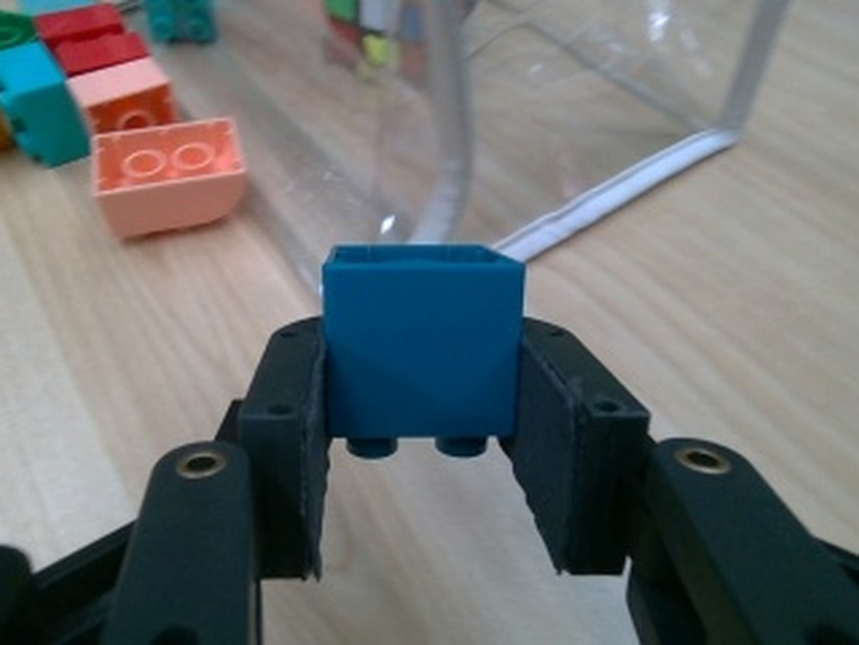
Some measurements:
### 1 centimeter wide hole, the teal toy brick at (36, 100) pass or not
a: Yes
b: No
b

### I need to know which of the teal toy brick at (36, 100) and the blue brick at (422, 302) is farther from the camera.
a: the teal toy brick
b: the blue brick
a

